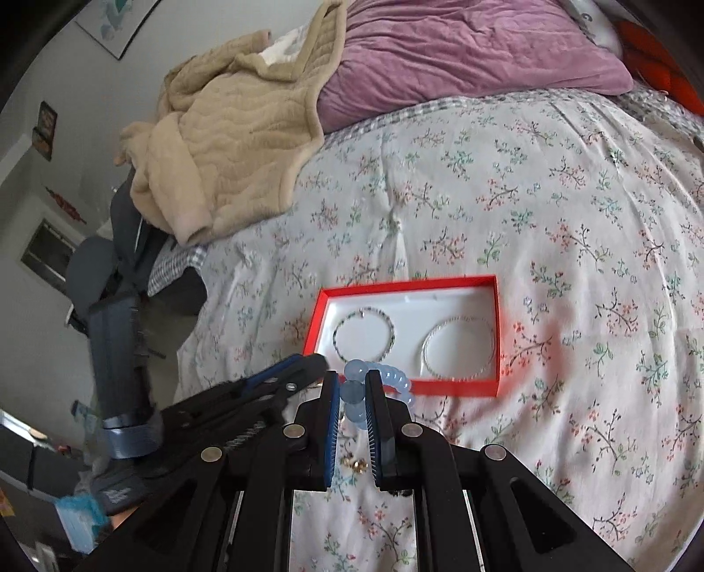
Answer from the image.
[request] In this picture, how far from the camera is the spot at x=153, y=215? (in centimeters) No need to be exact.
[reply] The spot at x=153, y=215 sits about 69 centimeters away.
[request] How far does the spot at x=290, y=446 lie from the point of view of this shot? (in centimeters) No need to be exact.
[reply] Depth: 7 centimeters.
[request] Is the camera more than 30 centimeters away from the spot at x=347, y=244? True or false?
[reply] true
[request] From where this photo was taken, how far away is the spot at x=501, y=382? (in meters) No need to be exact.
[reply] Roughly 0.21 meters.
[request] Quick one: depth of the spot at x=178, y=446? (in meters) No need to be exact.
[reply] Looks like 0.09 meters.
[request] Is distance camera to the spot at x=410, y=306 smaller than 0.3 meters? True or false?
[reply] true
